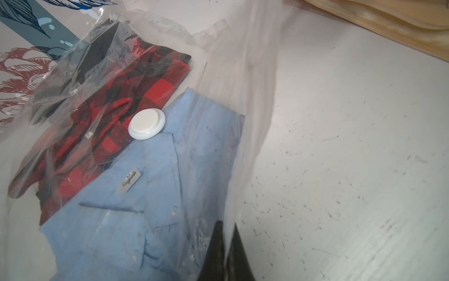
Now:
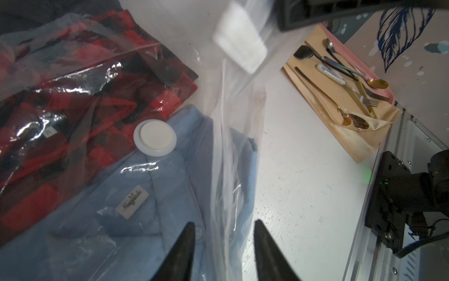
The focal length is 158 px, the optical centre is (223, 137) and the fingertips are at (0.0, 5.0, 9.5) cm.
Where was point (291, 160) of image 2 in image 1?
[311, 123]
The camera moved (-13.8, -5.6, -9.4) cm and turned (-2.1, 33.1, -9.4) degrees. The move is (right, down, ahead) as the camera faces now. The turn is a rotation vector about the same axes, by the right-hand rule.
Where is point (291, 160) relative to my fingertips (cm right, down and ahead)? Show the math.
Match in image 1: (311, 123)
Lens distortion: small
Corrected for the turn = (311, 123) rotated by (2.1, -33.1, 9.4) degrees = (214, 125)
Shift in x = 214 - 291 = -77 px
Pixels from centre = 214 - 223 = -9 px
Depth = (focal length * move right - pixels from centre * move ahead) / shift = (158 * (-13.8) - (-9) * (-9.4)) / (-77) = (-2180.4 - 84.6) / (-77) = -2265 / (-77) = 29.4 cm
Right of the camera ≈ 12.6 cm
Down from the camera ≈ 4.0 cm
Offset = (right, down, depth) - fingertips = (12.6, 4.0, 29.4) - (0.0, 5.0, 9.5) = (12.6, -1.0, 19.9) cm
Between the fingers? no
